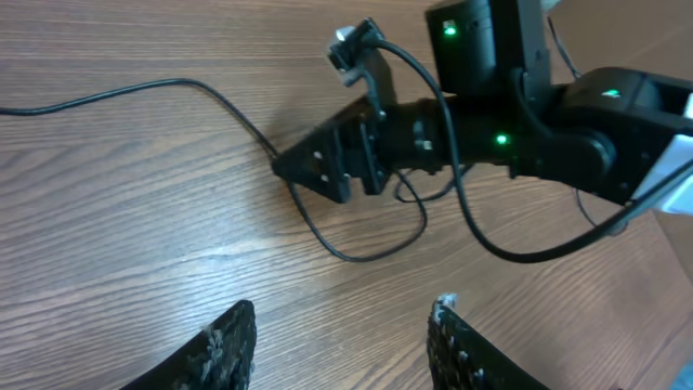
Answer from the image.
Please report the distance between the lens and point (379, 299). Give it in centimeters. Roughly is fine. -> Around 40 centimeters.
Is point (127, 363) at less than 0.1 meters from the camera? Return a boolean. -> False
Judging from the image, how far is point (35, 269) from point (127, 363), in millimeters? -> Around 102 millimeters.
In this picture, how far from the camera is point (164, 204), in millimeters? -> Around 329 millimeters.
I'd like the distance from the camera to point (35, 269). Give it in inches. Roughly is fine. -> Around 11 inches.
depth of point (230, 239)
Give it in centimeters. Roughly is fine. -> Around 35 centimeters.
